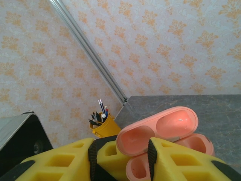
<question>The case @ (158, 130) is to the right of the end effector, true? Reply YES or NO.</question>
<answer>YES.</answer>
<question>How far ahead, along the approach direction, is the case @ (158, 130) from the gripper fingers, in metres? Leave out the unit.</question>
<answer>0.015</answer>
